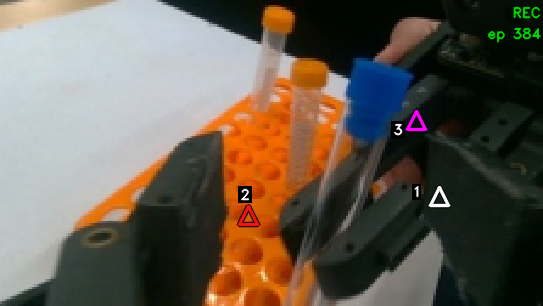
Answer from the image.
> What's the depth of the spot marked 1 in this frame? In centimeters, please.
About 9.3 centimetres.
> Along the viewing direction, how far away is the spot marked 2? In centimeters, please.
About 24.2 centimetres.
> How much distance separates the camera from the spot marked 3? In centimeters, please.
About 15.3 centimetres.
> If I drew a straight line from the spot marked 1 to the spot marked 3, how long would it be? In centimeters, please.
About 6.6 centimetres.
